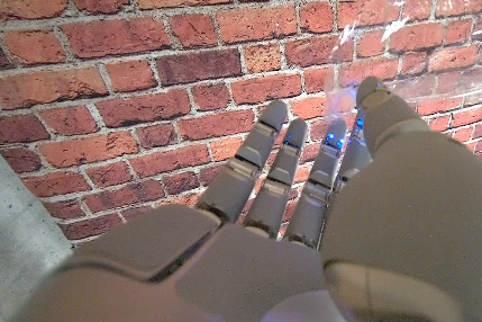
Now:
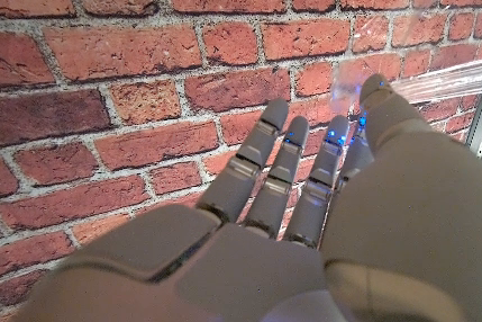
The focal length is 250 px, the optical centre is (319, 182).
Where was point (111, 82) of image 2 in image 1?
[245, 44]
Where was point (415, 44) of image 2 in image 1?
[457, 14]
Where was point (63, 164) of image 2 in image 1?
[213, 97]
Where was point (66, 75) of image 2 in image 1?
[223, 39]
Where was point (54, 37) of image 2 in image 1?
[220, 16]
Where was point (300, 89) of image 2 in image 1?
[360, 51]
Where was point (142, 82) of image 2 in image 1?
[261, 44]
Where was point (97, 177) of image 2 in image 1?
[229, 108]
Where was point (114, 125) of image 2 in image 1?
[242, 73]
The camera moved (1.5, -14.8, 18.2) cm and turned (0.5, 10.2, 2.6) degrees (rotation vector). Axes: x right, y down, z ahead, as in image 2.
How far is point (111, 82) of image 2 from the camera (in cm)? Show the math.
In image 1: (245, 44)
Lens distortion: small, but non-square pixels can throw off triangulation
Estimated depth ~ 36.4 cm
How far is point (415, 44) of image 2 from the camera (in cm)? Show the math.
In image 1: (457, 14)
Lens distortion: small, but non-square pixels can throw off triangulation
Estimated depth ~ 59.8 cm
